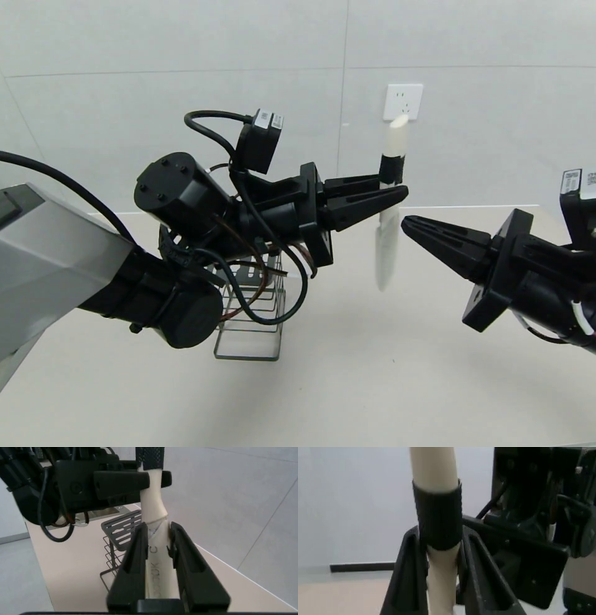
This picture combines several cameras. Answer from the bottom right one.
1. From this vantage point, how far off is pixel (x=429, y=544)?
About 105 mm.
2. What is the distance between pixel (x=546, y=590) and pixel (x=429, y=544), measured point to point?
About 148 mm.
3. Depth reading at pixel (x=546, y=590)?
About 214 mm.
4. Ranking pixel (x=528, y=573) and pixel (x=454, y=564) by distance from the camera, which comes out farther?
Pixel (x=528, y=573).
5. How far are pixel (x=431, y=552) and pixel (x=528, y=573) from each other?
About 138 mm.
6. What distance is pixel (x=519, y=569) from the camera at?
About 221 mm.
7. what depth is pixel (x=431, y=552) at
About 106 mm.
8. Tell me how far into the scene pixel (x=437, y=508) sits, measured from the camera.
About 98 mm.
